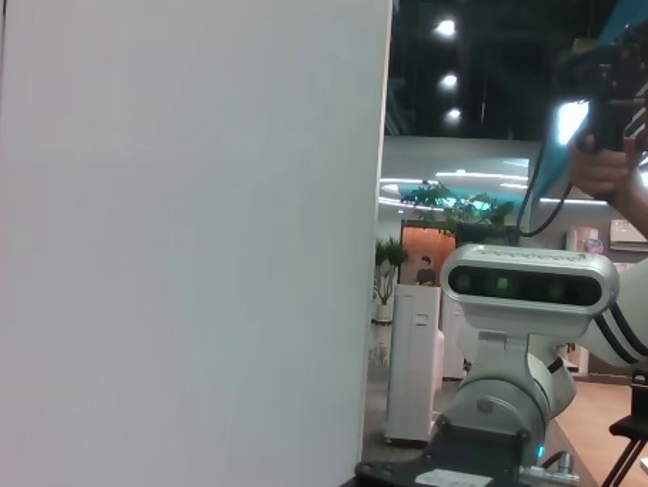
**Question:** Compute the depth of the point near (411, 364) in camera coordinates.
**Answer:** Approx. 13.7 feet.

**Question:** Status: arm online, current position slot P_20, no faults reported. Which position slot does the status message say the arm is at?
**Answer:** P_20

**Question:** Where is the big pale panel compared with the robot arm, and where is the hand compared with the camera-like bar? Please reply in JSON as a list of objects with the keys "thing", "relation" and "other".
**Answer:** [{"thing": "pale panel", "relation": "to the left of", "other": "robot arm"}, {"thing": "hand", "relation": "above", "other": "camera-like bar"}]

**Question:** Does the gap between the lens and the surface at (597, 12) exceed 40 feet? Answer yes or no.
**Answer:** No.

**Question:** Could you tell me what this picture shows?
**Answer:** A plain pale panel fills the left side, while on the right a light-coloured robot arm with a camera-like bar on it stands in an indoor space with plants, bright ceiling lights and a hand holding a dark device.

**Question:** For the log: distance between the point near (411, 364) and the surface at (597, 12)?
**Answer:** Approx. 8.2 feet.

